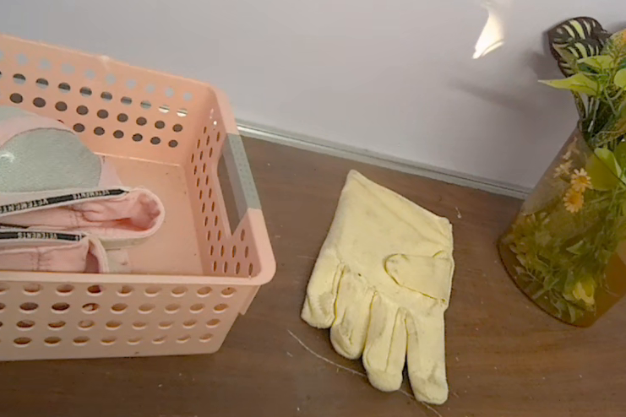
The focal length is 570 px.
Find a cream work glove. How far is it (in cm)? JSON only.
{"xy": [381, 278], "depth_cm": 52.9}
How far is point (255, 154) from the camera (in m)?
0.59
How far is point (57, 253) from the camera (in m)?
0.31
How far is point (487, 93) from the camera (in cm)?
70.2
